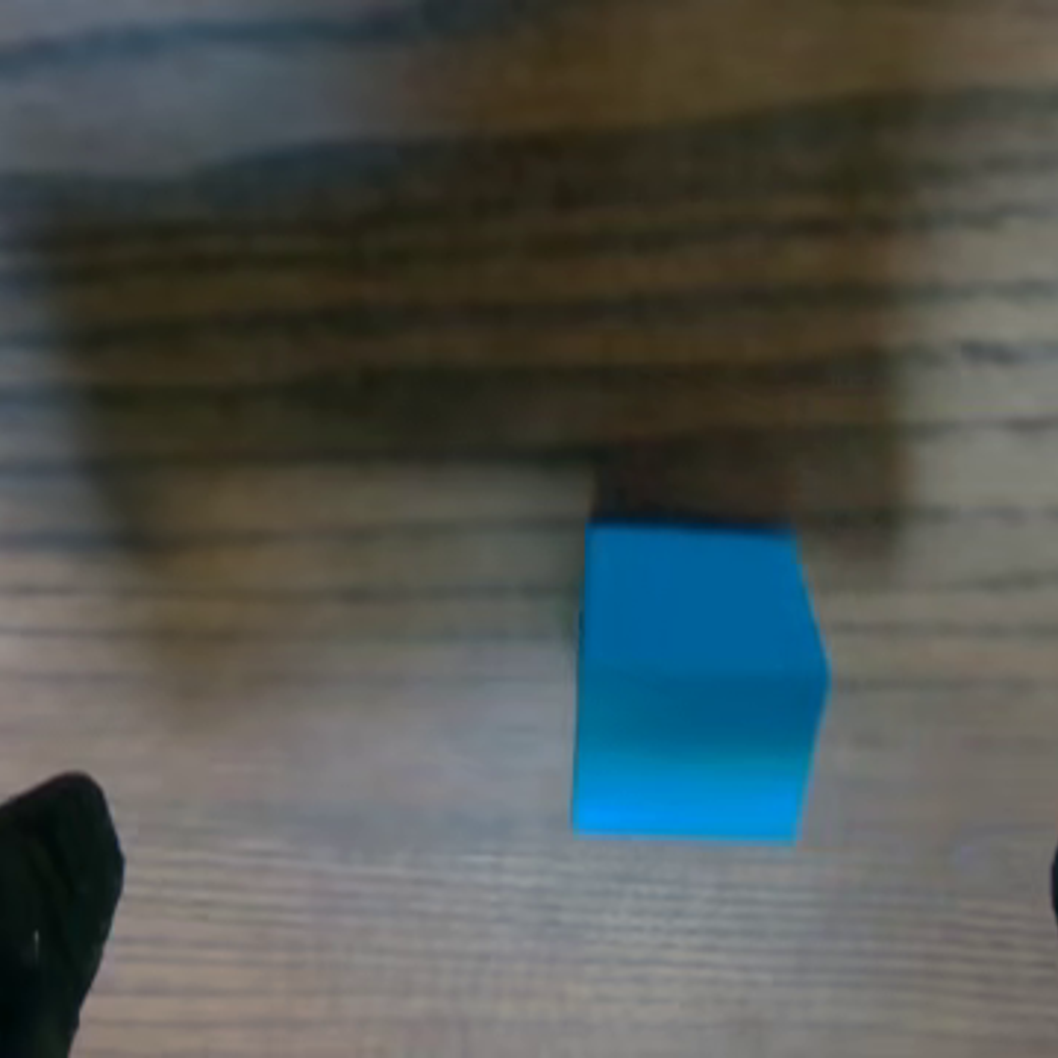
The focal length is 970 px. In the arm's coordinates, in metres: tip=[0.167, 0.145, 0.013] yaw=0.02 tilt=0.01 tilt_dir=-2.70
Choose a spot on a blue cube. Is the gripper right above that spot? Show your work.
Blue cube: pixel (697, 683)
Going straight down, the gripper lands at: (585, 784)
Gap right in the picture ≈ 0.011 m
Gap up in the picture ≈ 0.014 m
Picture right, in the arm's axes = (cos(yaw), sin(yaw)) = (cos(0.02), sin(0.02)) = (1.000, 0.020)
Picture up, in the arm's axes = (-sin(yaw), cos(yaw)) = (-0.020, 1.000)
Move = gap right * picture right + gap up * picture up = 0.011 * (1.000, 0.020) + 0.014 * (-0.020, 1.000) = (0.011, 0.014) m
Goal = tip + move = (0.167, 0.145) + (0.011, 0.014) = (0.178, 0.159) m
Distance to move = sqrt(0.011^2 + 0.014^2) = 0.018 m
Lined up (within 0.02 m)? 0.018 < 0.02, so yes
